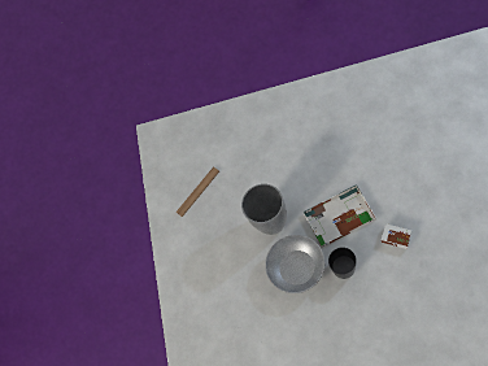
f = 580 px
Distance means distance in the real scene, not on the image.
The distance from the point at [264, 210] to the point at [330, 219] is 0.144 m.
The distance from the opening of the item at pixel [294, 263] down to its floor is 0.032 m.
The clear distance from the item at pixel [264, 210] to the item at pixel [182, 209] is 0.146 m.
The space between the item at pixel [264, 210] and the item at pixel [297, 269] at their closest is 0.018 m.
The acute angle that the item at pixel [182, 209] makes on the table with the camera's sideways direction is 51 degrees.
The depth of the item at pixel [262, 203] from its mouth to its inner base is 0.116 m.
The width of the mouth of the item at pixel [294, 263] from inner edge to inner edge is 0.118 m.
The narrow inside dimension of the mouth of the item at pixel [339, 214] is 0.083 m.
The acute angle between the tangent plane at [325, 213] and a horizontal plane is 1 degree.
